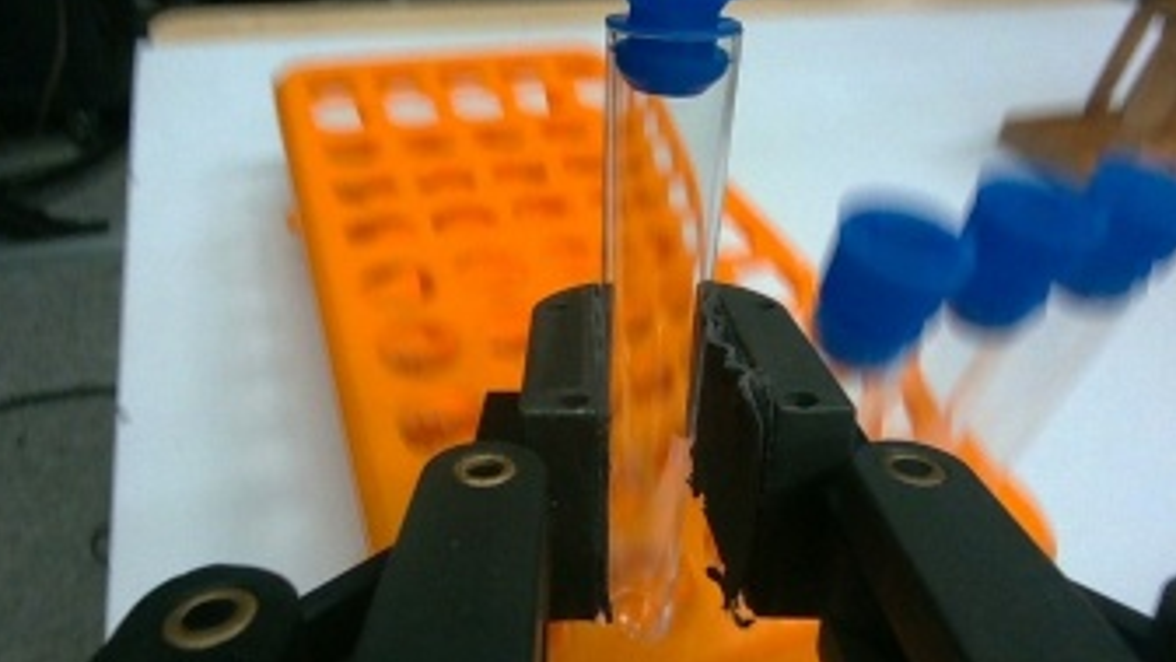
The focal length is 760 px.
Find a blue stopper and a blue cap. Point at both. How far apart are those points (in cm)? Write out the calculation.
Blue stopper: pixel (1149, 201), depth ~ 10.7 cm
Blue cap: pixel (904, 264), depth ~ 9.1 cm
Difference across the image ~ 4.3 cm
Depth difference = 10.7 - 9.1 = 1.6 cm
Distance = sqrt(difference across the image**2 + depth difference**2) = sqrt(4.3**2 + 1.6**2) = 4.6 cm
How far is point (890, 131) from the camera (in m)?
0.385
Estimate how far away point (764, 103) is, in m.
0.397
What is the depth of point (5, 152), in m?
1.321
